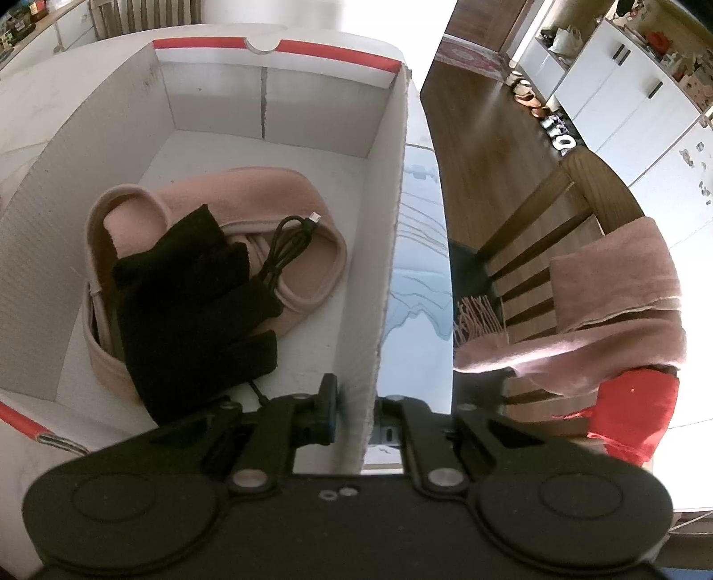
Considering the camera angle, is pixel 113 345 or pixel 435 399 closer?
pixel 113 345

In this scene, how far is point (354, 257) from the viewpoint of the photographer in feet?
0.71

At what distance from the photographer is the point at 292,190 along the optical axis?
20.2cm

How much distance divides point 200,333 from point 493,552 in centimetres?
15.6

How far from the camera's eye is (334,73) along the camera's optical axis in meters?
0.19

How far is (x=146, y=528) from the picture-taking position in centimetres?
3.6

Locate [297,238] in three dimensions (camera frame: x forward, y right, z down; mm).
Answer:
(196, -39, -47)

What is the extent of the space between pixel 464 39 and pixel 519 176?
1633mm

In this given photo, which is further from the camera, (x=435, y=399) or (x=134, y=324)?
(x=435, y=399)

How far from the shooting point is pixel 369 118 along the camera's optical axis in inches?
8.87

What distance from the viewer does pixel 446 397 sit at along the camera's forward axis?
21.8 centimetres

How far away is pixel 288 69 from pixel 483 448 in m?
0.24

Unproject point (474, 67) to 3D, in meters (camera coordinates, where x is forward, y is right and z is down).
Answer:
(1.782, 0.811, -1.761)

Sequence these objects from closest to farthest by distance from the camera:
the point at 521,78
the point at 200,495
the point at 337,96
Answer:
the point at 200,495, the point at 337,96, the point at 521,78

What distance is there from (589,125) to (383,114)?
190.9 centimetres

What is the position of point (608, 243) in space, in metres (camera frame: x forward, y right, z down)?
(0.353, 0.339, -0.097)

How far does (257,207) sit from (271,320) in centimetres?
6.9

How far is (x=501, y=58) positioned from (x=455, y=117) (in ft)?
4.17

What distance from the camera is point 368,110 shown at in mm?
217

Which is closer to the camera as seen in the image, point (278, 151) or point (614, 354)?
point (278, 151)

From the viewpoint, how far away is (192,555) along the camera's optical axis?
0.03 meters

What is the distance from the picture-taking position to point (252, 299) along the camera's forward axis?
0.557 ft

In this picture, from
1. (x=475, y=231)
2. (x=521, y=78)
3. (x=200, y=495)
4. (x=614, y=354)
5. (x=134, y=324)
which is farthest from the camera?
(x=521, y=78)
